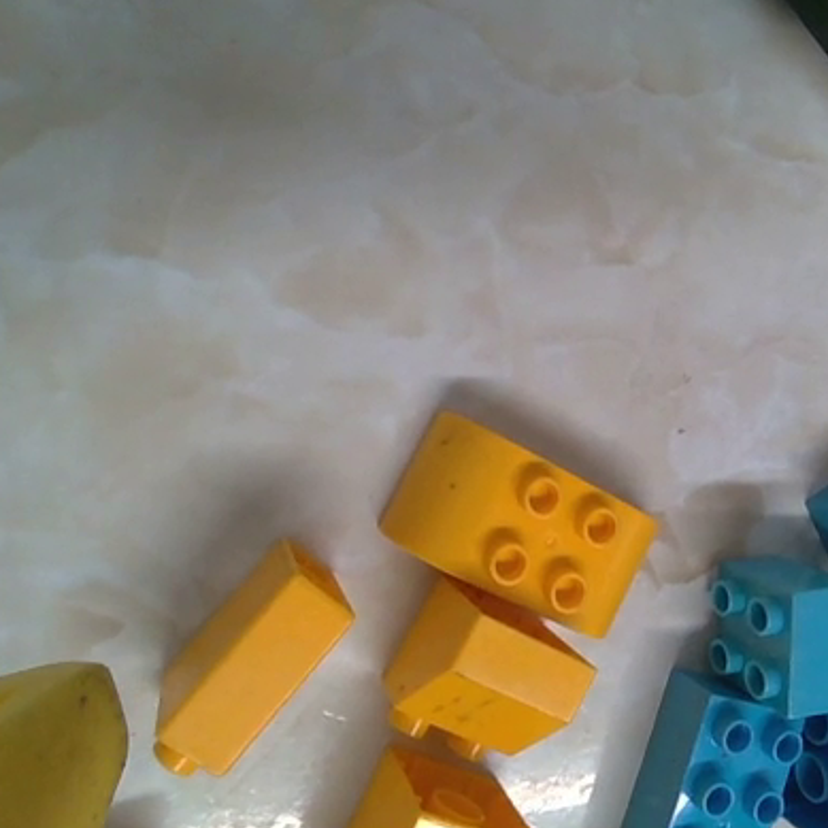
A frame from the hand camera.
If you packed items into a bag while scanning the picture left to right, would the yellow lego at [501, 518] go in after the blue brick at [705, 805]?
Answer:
No
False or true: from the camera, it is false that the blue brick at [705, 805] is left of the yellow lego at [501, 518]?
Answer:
True
